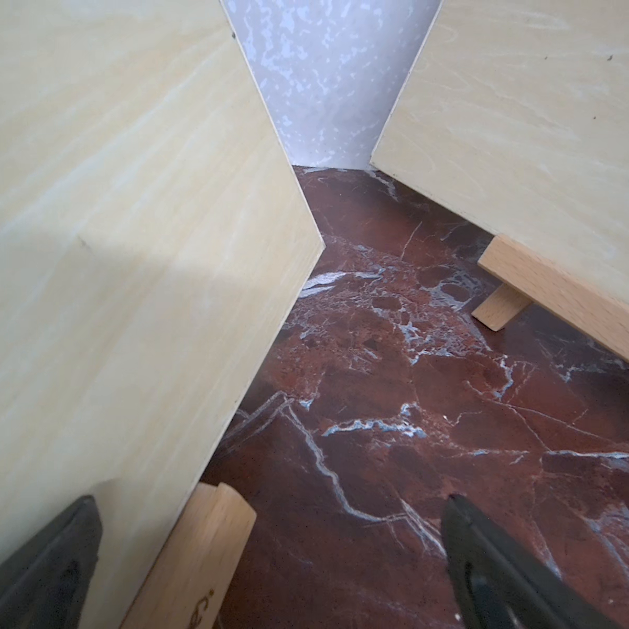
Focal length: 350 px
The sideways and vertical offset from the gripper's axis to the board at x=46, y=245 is 5 centimetres to the left and 6 centimetres up.
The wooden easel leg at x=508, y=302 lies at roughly 23 centimetres from the camera.
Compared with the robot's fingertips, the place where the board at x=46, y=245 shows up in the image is higher.
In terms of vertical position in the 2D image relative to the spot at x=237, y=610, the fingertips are further up.
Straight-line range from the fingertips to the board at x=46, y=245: 8 centimetres.
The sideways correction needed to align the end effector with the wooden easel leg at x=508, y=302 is 15 centimetres to the right.
